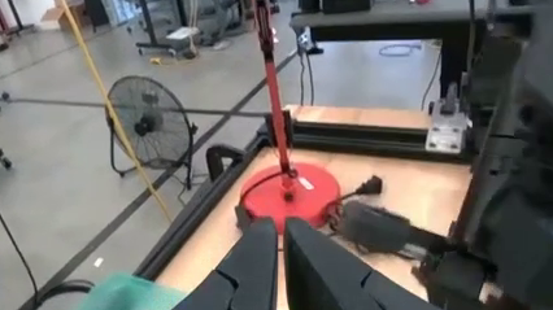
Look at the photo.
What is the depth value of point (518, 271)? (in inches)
7.7 in
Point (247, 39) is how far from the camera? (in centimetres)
484.7 cm
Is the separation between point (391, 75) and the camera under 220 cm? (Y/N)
N
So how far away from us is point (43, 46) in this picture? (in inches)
230.0 in
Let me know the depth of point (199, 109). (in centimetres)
326.9 cm
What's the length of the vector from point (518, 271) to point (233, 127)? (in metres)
2.774 m
